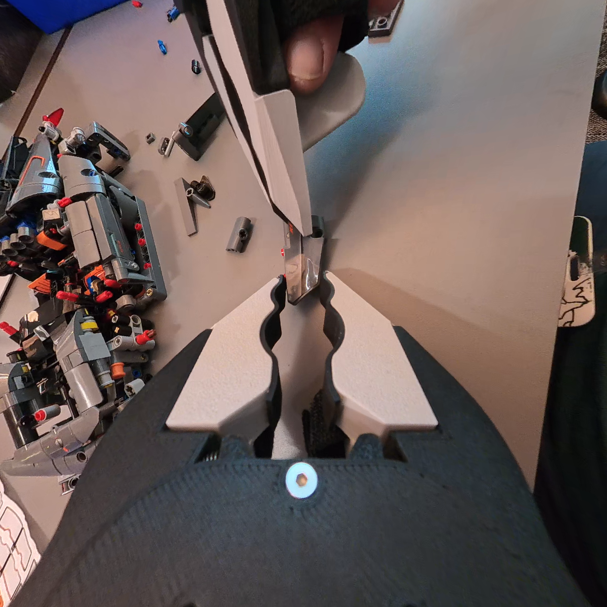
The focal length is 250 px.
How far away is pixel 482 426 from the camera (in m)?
0.062

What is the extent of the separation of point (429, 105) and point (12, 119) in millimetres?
550

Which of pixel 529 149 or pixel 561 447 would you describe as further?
pixel 529 149

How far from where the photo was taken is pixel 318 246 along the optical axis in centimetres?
14.8

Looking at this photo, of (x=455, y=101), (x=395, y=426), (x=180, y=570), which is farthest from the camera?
(x=455, y=101)

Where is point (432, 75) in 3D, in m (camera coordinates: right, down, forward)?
(0.081, -0.143, 0.160)

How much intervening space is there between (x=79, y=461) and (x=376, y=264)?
206 mm

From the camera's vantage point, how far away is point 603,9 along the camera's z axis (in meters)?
0.135

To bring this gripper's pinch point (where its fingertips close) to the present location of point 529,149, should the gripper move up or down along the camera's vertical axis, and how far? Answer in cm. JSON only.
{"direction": "up", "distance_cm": 6.4}

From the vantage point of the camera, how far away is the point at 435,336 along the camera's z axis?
12.7 cm

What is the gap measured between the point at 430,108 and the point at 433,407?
176 mm

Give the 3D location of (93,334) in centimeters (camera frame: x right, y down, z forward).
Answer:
(-12.5, 1.9, 15.2)

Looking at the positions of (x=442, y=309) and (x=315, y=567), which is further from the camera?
(x=442, y=309)

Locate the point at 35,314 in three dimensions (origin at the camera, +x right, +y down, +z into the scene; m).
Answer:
(-0.175, 0.007, 0.167)

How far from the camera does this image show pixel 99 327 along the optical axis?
0.541 ft

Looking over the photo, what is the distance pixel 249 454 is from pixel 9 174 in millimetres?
266

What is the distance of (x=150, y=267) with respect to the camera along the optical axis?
0.623ft

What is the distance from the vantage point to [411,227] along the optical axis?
0.143m

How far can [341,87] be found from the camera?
0.114 m

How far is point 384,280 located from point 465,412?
3.41 inches

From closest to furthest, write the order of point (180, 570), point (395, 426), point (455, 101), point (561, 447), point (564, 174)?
point (180, 570) < point (395, 426) < point (561, 447) < point (564, 174) < point (455, 101)

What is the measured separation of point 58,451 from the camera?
0.143 metres

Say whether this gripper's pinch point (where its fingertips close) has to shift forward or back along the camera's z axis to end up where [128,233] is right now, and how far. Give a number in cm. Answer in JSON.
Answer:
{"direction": "forward", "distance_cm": 6.4}

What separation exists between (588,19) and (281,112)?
0.183 m

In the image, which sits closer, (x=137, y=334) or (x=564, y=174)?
(x=564, y=174)

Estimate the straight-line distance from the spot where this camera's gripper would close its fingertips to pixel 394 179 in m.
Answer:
0.080

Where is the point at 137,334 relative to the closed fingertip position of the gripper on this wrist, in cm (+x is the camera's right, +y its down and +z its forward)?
(-11.2, 3.7, 2.0)
